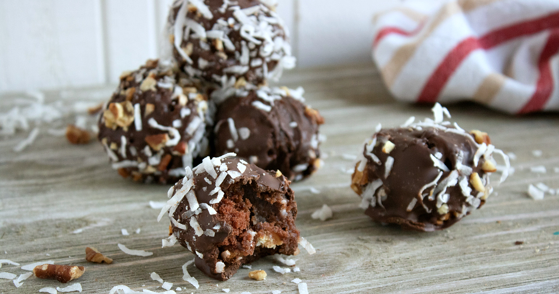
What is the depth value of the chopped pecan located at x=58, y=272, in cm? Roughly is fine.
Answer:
roughly 20 cm
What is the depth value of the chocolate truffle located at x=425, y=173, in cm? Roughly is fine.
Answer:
roughly 21 cm
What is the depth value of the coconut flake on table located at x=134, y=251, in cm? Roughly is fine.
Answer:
roughly 21 cm
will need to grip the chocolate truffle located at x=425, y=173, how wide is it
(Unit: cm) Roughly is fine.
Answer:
roughly 3 cm
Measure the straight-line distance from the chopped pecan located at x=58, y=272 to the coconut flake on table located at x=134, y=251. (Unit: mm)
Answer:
roughly 21 mm
